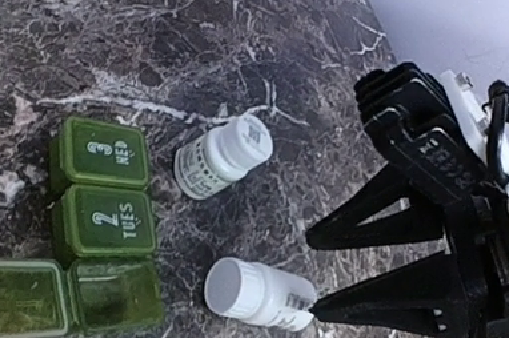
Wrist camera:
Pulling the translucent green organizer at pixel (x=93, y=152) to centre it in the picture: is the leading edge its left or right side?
right

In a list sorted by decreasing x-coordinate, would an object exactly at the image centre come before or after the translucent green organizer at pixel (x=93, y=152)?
before

